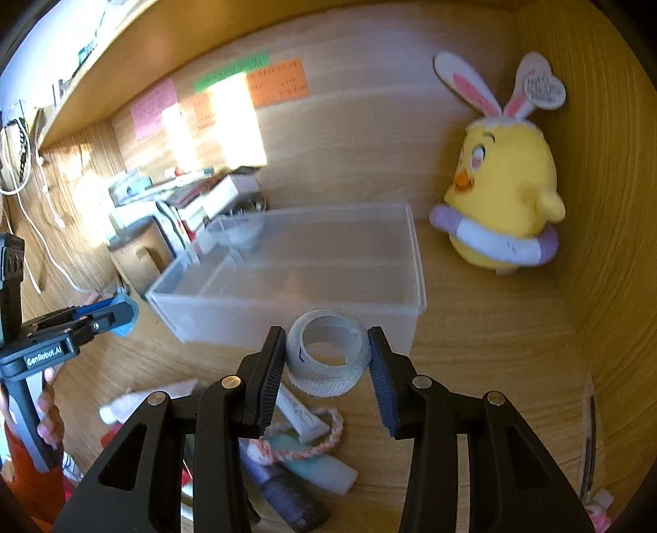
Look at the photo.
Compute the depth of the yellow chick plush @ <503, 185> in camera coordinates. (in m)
Around 0.182 m.
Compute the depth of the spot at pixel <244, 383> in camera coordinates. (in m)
Around 0.078 m.
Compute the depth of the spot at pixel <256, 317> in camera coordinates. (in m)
Around 0.192 m.
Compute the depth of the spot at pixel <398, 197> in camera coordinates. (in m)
Around 0.367 m.
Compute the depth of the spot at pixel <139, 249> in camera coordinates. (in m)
Around 0.283 m.
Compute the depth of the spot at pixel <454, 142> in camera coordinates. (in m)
Around 0.289 m.
